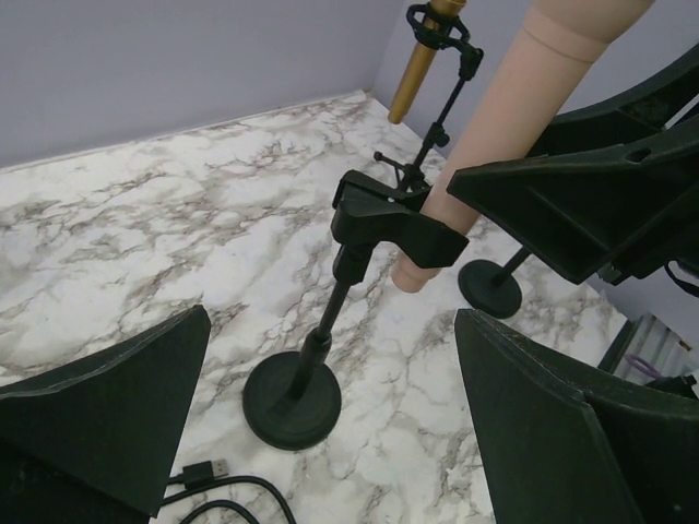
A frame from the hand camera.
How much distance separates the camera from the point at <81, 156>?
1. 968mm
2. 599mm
2.
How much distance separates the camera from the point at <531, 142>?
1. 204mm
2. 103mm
1.
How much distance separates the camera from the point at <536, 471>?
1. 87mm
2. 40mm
1.
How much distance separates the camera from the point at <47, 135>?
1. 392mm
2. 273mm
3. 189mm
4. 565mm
4.
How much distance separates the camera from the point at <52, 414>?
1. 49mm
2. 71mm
2.
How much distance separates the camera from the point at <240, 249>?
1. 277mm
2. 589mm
2.
